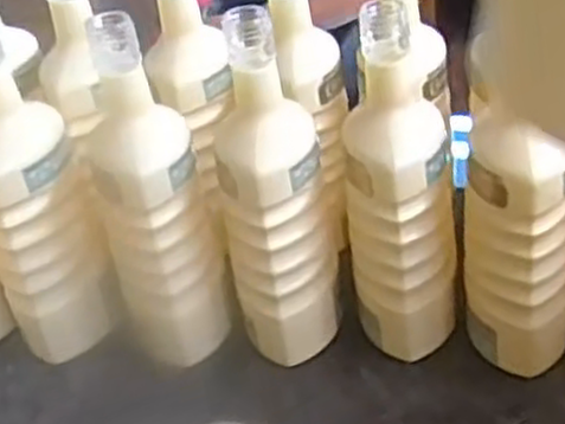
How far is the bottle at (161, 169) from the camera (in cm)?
60.9
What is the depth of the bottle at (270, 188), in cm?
60.7
